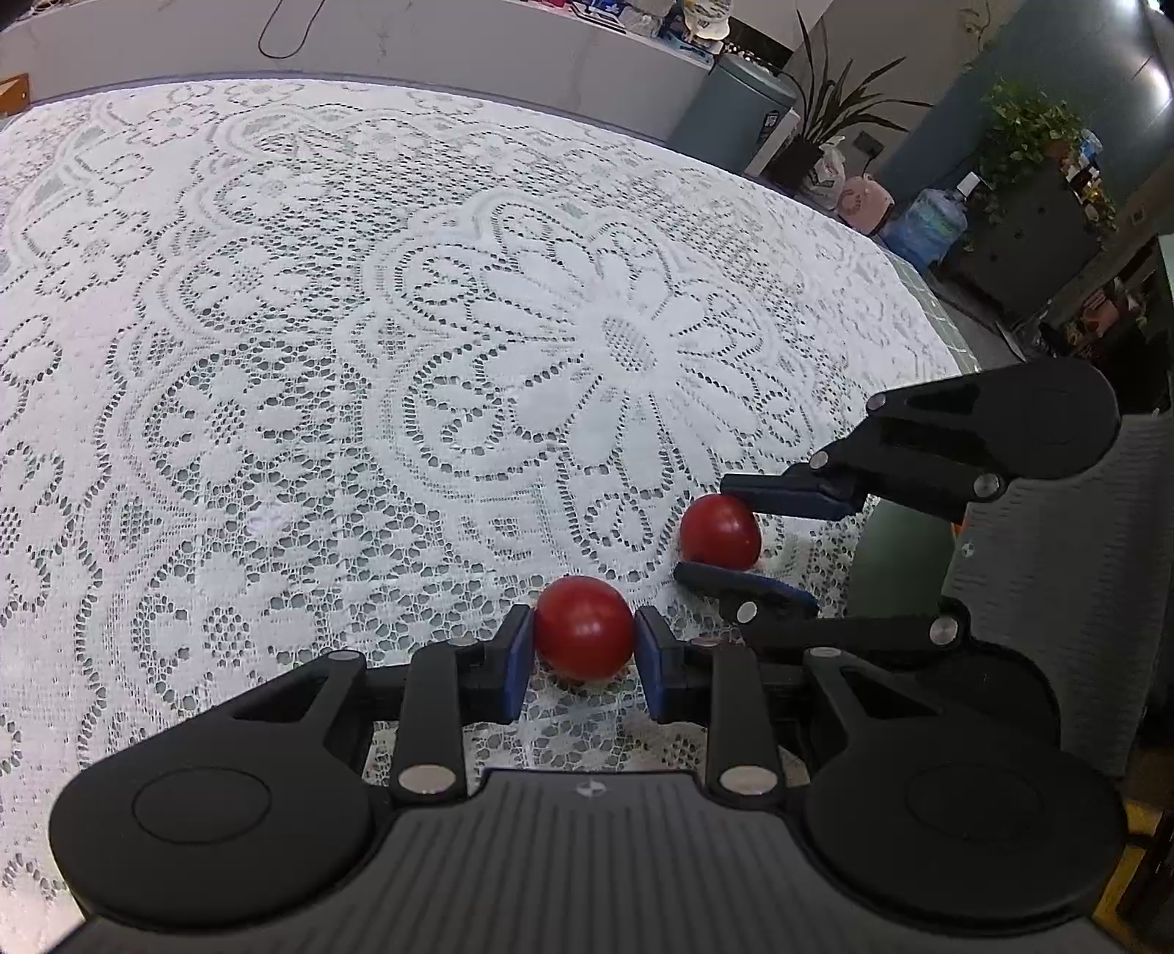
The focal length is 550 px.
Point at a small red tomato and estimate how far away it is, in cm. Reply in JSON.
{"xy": [585, 630], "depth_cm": 14.4}
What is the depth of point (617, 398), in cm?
23.8
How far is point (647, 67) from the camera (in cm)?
126.2
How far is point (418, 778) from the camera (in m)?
0.060
